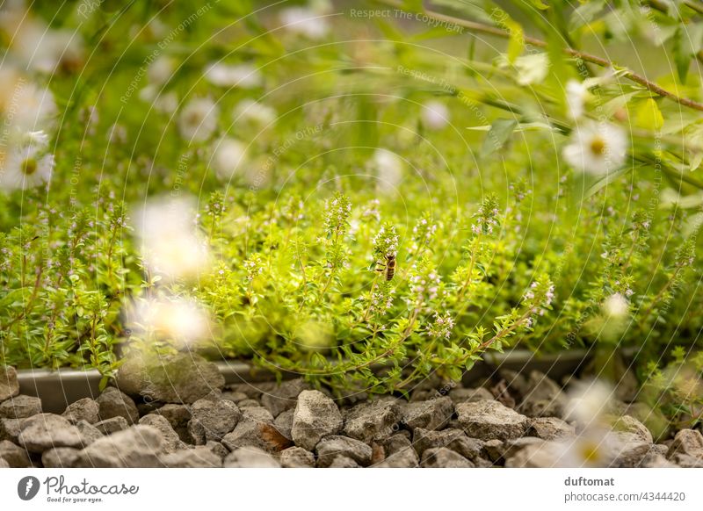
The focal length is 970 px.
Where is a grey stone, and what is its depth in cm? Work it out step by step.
Position in the image: (170, 377)
Edge pixels: (117, 376), (224, 379)
Apparent size = sqrt((224 - 117)^2 + (379 - 376)^2) = 107 px
Physical size: about 5.0 cm
Distance = focal length * physical size / apparent size = 970 * 5.0 / 107 = 45.3 cm
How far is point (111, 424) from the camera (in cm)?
42.6
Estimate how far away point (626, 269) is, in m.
0.473
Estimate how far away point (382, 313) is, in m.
0.444
